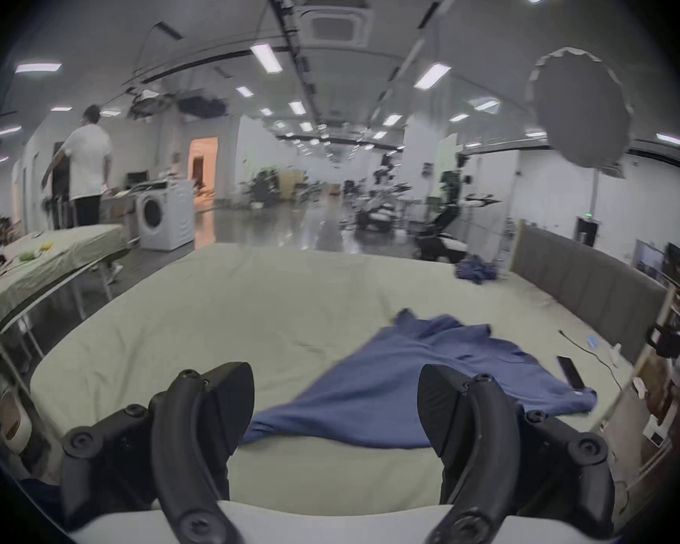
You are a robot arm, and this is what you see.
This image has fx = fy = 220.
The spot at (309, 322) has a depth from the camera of 56.1 cm.
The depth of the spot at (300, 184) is 694.4 cm.
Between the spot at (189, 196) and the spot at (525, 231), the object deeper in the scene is the spot at (189, 196).
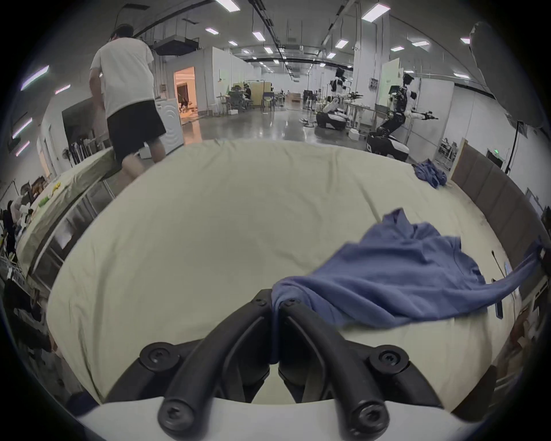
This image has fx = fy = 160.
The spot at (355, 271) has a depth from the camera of 24.0 cm.
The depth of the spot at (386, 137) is 192.2 cm.
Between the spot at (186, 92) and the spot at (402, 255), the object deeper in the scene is the spot at (186, 92).
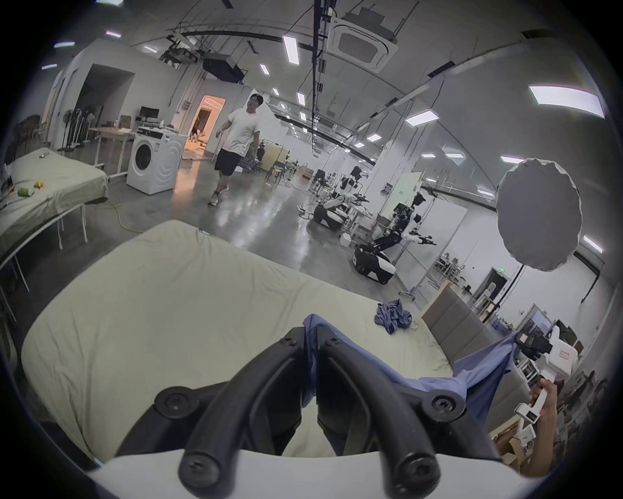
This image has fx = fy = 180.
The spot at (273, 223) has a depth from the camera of 300.9 cm.
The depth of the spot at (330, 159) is 722.1 cm.
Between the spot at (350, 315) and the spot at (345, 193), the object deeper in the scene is the spot at (345, 193).
